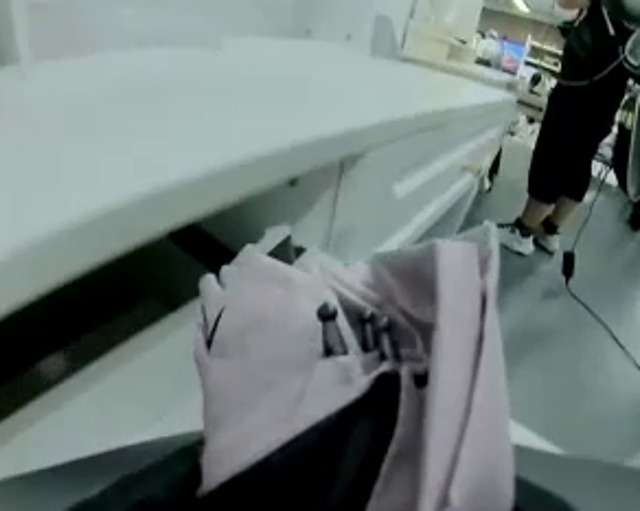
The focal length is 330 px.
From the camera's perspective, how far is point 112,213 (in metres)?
0.090

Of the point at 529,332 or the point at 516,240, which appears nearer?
the point at 529,332

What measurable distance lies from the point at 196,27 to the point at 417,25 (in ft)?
3.401

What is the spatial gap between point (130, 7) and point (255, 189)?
632mm

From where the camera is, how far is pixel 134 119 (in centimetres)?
16.0

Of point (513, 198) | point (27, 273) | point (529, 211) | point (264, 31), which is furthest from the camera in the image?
point (513, 198)

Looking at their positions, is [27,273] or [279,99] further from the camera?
[279,99]

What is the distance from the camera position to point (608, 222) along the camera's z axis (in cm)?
190.4

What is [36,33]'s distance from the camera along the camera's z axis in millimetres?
377

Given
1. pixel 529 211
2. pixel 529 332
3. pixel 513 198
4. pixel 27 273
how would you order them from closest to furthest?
1. pixel 27 273
2. pixel 529 332
3. pixel 529 211
4. pixel 513 198

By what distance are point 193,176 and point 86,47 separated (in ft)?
1.973

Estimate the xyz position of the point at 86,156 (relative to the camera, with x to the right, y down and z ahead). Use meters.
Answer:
(-0.097, -0.042, 0.118)

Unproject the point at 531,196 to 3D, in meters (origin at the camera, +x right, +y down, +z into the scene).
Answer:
(0.982, -0.279, 1.390)

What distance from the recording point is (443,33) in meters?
1.333

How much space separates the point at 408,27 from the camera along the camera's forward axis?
121.0cm

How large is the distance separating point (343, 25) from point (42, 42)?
63.3 centimetres

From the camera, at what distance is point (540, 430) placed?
2.601ft

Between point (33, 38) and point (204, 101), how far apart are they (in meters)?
0.496

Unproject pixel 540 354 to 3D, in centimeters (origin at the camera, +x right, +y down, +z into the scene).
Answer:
(76.8, 33.9, 100.9)

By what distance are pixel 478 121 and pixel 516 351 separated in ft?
3.016

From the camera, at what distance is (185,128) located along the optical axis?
0.153 m

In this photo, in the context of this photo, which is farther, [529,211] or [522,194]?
[522,194]

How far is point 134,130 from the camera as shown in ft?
0.480
